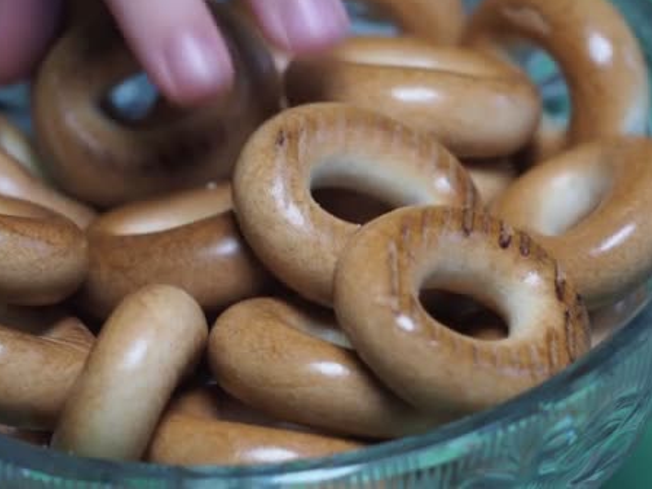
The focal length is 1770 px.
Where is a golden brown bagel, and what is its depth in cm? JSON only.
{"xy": [457, 271], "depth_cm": 33.8}
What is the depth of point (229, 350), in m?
0.334
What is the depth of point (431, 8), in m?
0.436
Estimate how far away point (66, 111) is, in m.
0.388
